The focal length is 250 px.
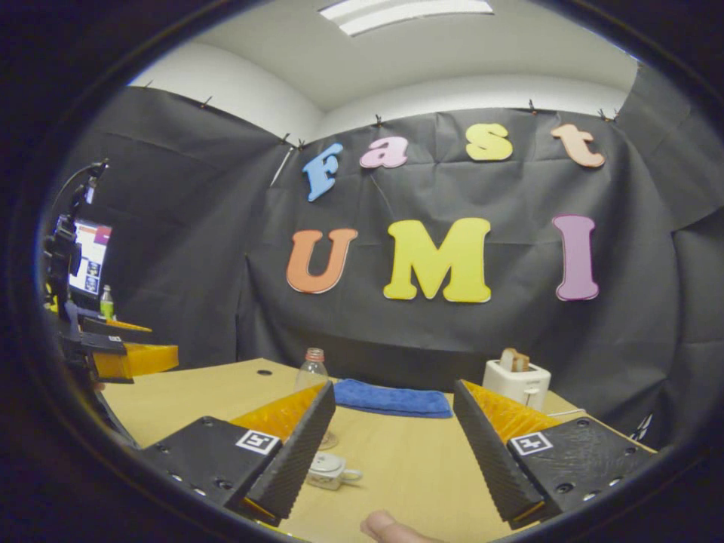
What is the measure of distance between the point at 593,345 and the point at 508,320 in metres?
0.295

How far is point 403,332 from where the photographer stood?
2.512ft

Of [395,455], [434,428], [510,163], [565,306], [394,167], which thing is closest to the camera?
[395,455]

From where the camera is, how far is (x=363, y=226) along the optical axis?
0.949 metres

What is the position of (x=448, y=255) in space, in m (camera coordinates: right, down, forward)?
(0.269, -0.062, 0.750)

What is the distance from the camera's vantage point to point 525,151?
0.667 metres

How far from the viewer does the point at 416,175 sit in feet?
2.865

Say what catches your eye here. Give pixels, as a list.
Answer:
- bottle (311, 368)
- small white teapot (329, 469)

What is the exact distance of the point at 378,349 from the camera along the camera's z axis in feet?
2.596

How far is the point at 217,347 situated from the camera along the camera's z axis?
0.977 m

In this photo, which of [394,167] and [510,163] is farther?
[394,167]

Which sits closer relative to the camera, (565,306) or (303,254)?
(565,306)

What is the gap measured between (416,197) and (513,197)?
340 millimetres

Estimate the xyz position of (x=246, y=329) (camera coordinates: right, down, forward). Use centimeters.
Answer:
(-53.8, 28.4, 103.7)

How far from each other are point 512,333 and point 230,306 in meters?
1.127

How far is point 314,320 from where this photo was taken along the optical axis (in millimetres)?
918

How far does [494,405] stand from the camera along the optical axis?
0.305ft

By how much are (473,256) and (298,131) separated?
1.695m
